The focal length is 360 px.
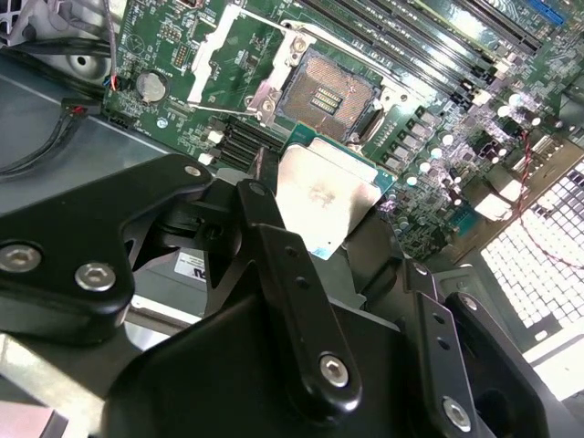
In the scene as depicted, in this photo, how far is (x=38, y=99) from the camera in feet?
0.822

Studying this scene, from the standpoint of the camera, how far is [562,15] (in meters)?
0.223

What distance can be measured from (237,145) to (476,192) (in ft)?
0.623

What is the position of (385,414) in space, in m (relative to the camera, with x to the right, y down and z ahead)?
(0.018, 0.037, 0.067)

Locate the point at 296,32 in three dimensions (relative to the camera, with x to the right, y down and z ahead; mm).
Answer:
(3, -118, 230)

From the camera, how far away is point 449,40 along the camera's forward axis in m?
0.232

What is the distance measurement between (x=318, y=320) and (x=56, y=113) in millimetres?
262

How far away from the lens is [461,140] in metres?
0.273

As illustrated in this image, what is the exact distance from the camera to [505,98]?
0.251 metres

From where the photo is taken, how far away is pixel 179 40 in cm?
23.9

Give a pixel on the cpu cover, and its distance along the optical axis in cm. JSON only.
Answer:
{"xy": [205, 60], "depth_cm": 19.7}

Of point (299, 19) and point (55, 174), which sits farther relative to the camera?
point (299, 19)

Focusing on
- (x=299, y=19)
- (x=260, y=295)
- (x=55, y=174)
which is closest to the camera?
(x=260, y=295)

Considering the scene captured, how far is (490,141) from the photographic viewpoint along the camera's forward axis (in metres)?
0.261

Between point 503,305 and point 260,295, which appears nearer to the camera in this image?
point 260,295

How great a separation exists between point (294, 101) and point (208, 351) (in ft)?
0.728

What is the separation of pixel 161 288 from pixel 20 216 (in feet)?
0.411

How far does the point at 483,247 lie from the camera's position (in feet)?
0.944
